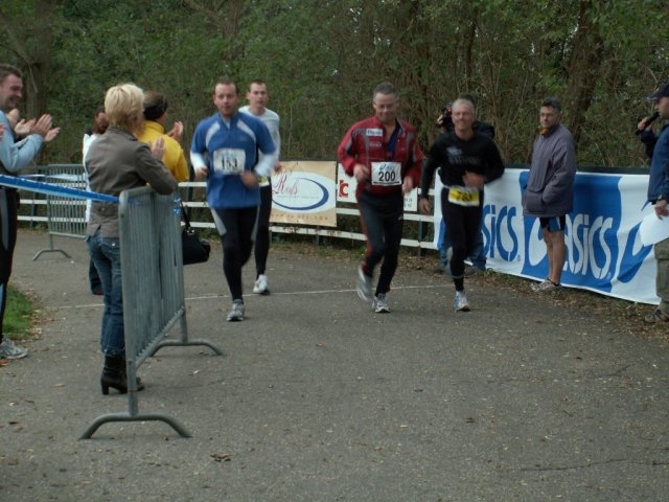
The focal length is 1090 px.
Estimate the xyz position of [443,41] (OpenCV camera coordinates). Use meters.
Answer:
(1.68, -3.23, 16.73)

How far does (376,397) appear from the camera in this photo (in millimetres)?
7105

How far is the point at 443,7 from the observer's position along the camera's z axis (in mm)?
14445

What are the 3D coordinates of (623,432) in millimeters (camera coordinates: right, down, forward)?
(1678, 1053, 6301)

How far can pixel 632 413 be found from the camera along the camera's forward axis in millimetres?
6723

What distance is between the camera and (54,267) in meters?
14.9

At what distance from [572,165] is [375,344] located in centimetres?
368

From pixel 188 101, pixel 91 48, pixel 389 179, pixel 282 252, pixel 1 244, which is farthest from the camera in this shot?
pixel 91 48

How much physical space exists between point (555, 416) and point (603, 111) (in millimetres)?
8510

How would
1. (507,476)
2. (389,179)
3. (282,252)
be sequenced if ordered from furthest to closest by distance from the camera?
1. (282,252)
2. (389,179)
3. (507,476)

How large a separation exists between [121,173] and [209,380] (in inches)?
63.5

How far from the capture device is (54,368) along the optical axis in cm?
811

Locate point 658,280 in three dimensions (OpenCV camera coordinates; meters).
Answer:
(2.93, 0.27, 9.84)

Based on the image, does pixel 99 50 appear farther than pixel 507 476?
Yes

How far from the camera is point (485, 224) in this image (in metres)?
13.6

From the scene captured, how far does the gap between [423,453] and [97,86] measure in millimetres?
26062

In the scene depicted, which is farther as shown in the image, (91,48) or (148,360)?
(91,48)

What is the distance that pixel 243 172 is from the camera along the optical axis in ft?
32.1

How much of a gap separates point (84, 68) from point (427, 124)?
15.3 meters

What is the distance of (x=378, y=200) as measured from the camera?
10414 millimetres

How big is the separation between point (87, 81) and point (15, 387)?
24.7m

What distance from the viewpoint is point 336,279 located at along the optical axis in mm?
13094

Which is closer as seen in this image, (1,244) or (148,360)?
(1,244)
